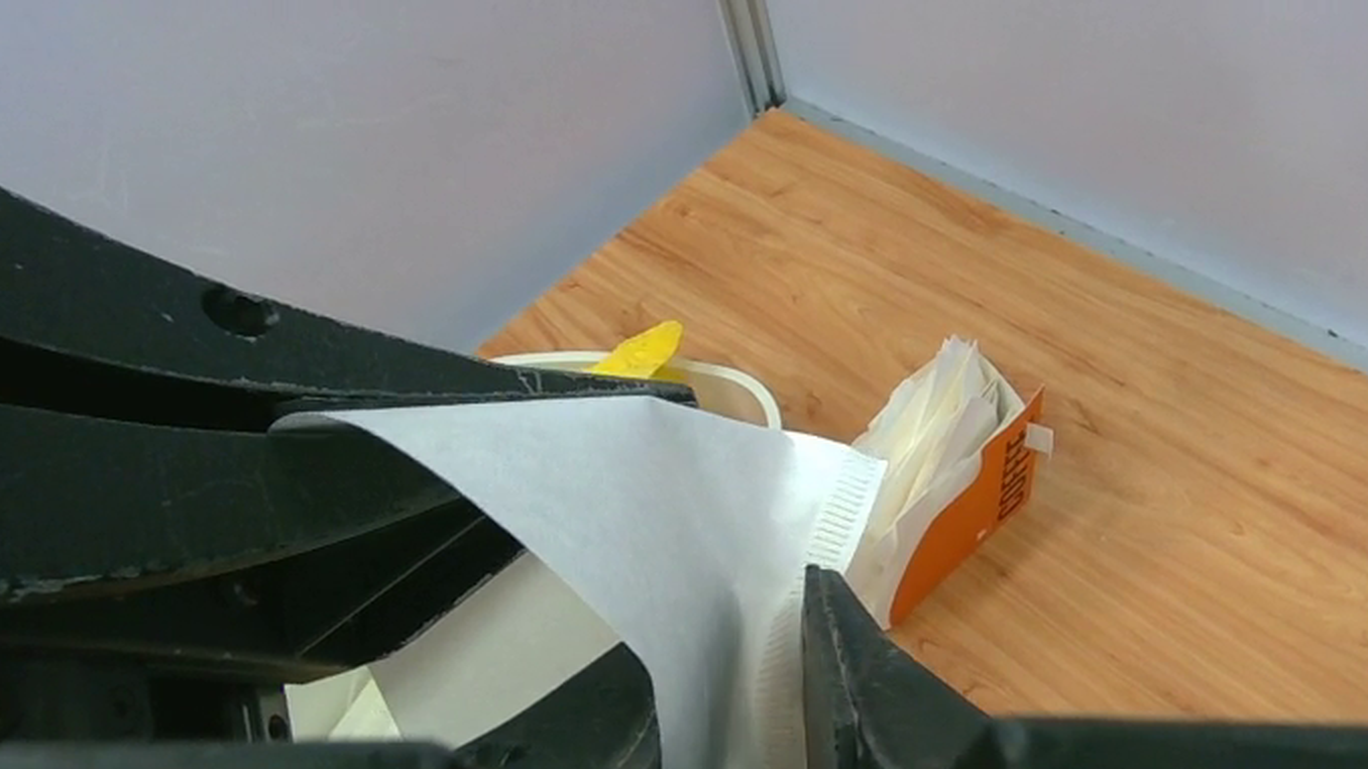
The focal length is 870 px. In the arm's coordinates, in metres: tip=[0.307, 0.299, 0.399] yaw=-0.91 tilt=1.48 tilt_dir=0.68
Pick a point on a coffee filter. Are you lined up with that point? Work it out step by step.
Coffee filter: at (660, 505)
Where the gripper would land if lowered vertically: (726, 586)
Offset right in the image ≈ -0.007 m
Offset up in the image ≈ 0.008 m
Image right, in the arm's axes = (cos(yaw), sin(yaw)) = (cos(-0.91), sin(-0.91)) = (0.614, -0.790)
Image up, in the arm's axes = (-sin(yaw), cos(yaw)) = (0.790, 0.614)
Move = offset right · image right + offset up · image up = -0.007 · (0.614, -0.790) + 0.008 · (0.790, 0.614) = (0.002, 0.010) m
Goal = tip + move = (0.307, 0.299) + (0.002, 0.010) = (0.309, 0.309) m
Distance to move = √(0.002² + 0.010²) = 0.010 m
Lined up (within 0.02 m)? 0.010 < 0.02, so yes
